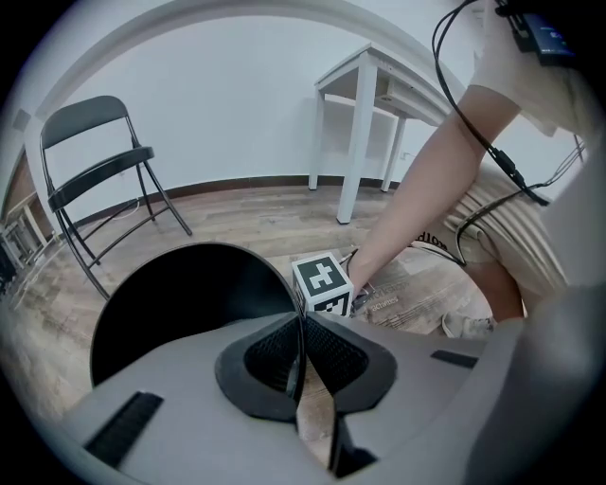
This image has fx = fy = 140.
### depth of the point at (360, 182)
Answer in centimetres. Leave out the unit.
124.0

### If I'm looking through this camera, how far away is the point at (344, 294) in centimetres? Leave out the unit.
17.2

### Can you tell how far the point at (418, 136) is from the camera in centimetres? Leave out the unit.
105.2

